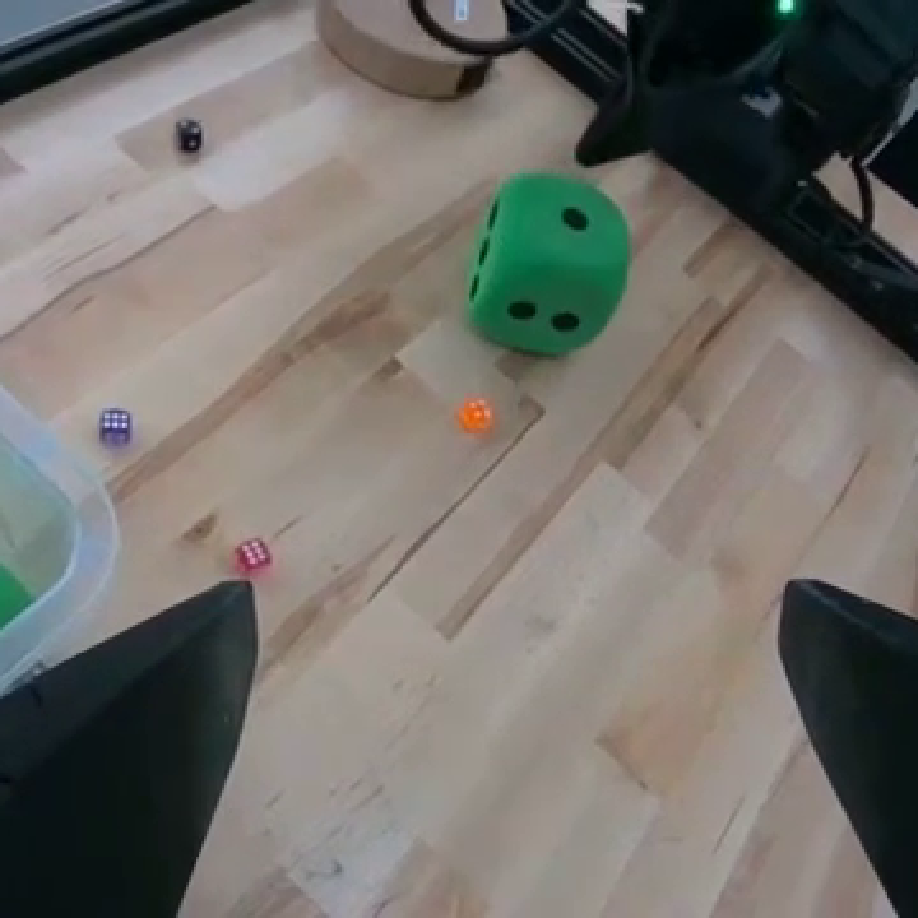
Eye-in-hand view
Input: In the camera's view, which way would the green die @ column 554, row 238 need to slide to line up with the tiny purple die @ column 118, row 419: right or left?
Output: left
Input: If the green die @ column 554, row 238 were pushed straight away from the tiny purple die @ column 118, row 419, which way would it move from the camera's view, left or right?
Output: right
